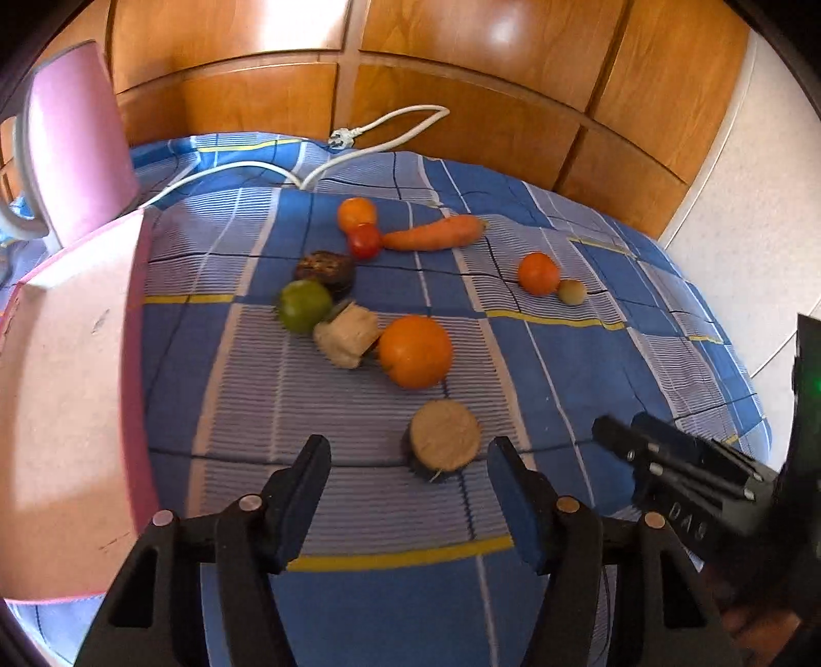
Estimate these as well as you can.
Q1. Turned a quarter turn counterclockwise, would the green fruit located at x=306, y=302 sit above the carrot in the picture?
A1. No.

Q2. With two side-by-side cameras at this spot, which would have the smaller pixel offset between views: the green fruit located at x=306, y=302 or the carrot?
A2. The carrot.

Q3. If the wrist camera were aimed at the carrot, which way should it pan to aim at the green fruit located at x=306, y=302, left or right?
A3. Left.

Q4. Suppose a sound pulse were emitted from the camera. Which would it hit later, the carrot or the green fruit located at x=306, y=302?
A4. The carrot.

